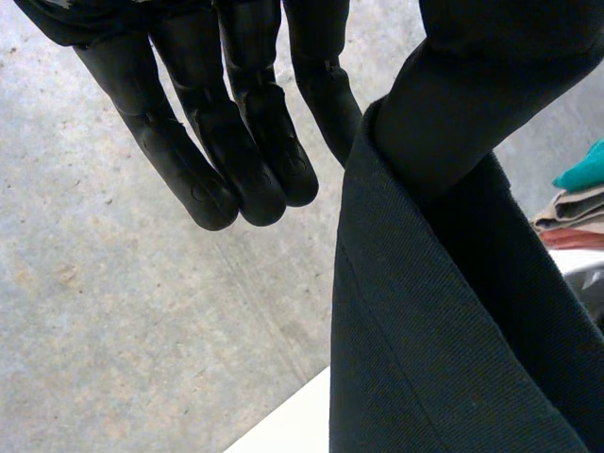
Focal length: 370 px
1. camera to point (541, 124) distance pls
Somewhere near 111.6 cm.
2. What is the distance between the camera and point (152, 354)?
64.6 cm or so.
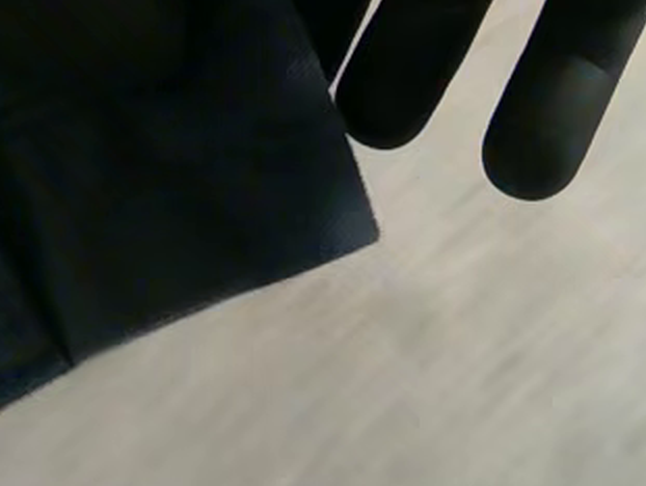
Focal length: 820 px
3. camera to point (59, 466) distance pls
Somewhere near 49.3 cm.
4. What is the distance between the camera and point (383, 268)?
55.5 cm or so.
